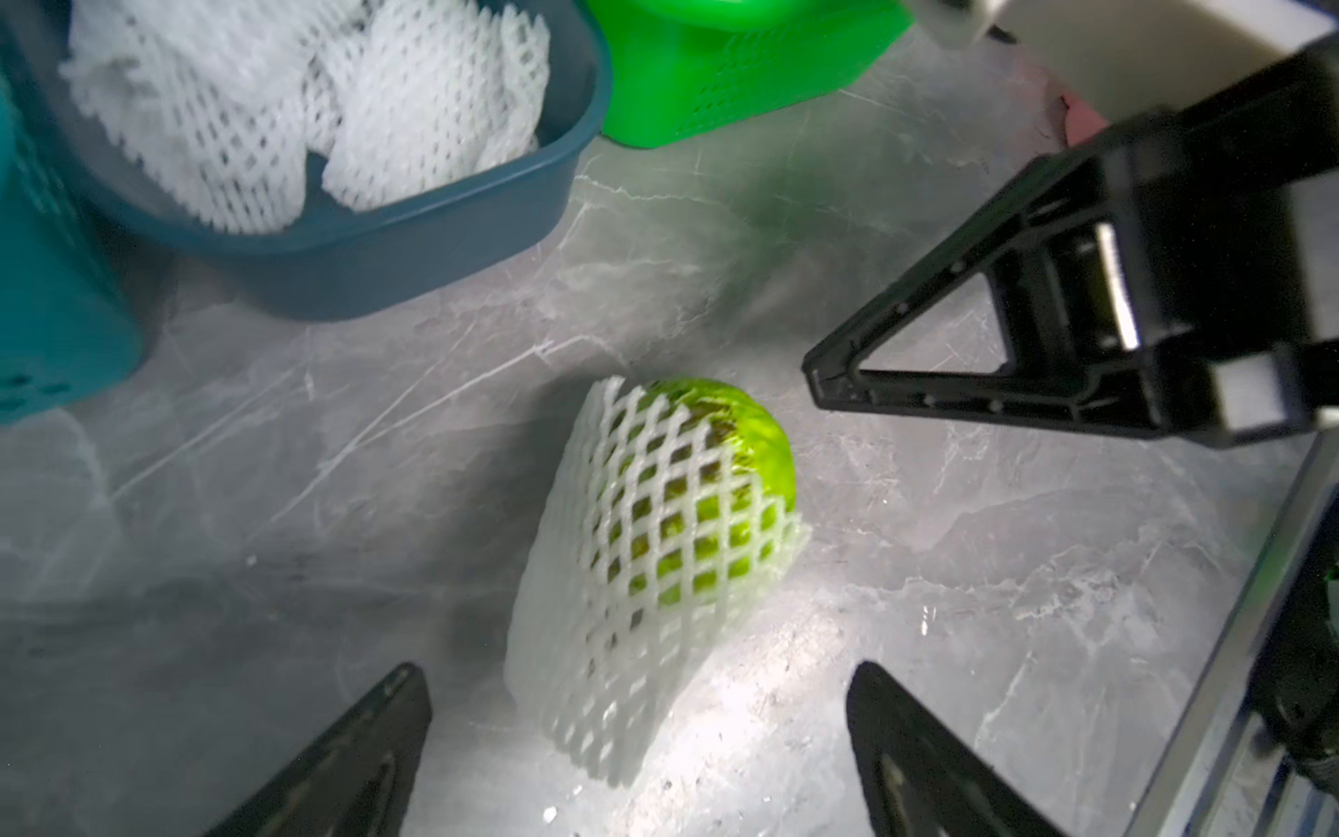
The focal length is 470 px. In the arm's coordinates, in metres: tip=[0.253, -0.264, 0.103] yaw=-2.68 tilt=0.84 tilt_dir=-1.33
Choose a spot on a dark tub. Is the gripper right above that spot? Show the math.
Dark tub: pixel (436, 246)
Spot straight below the gripper: (590, 647)
Error right in the image ≈ -0.065 m
Error up in the image ≈ 0.125 m
Image right, in the arm's axes = (cos(yaw), sin(yaw)) = (cos(-2.68), sin(-2.68)) = (-0.895, -0.445)
Image up, in the arm's axes = (-sin(yaw), cos(yaw)) = (0.445, -0.895)
Move = error right × image right + error up × image up = -0.065 × (-0.895, -0.445) + 0.125 × (0.445, -0.895) = (0.114, -0.083) m
Target = tip + move = (0.253, -0.264) + (0.114, -0.083) = (0.367, -0.347) m
Distance to move = √(0.114² + (-0.083)²) = 0.141 m
Lined up (within 0.02 m)? 0.141 ≥ 0.02, so no
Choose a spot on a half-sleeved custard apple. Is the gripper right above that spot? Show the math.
Half-sleeved custard apple: pixel (725, 448)
Spot straight below the gripper: (590, 647)
Error right in the image ≈ 0.027 m
Error up in the image ≈ 0.054 m
Image right, in the arm's axes = (cos(yaw), sin(yaw)) = (cos(-2.68), sin(-2.68)) = (-0.895, -0.445)
Image up, in the arm's axes = (-sin(yaw), cos(yaw)) = (0.445, -0.895)
Move = error right × image right + error up × image up = 0.027 × (-0.895, -0.445) + 0.054 × (0.445, -0.895) = (0.000, -0.060) m
Target = tip + move = (0.253, -0.264) + (0.000, -0.060) = (0.253, -0.324) m
Distance to move = √(0.000² + (-0.060)²) = 0.060 m
Lined up (within 0.02 m)? 0.060 ≥ 0.02, so no
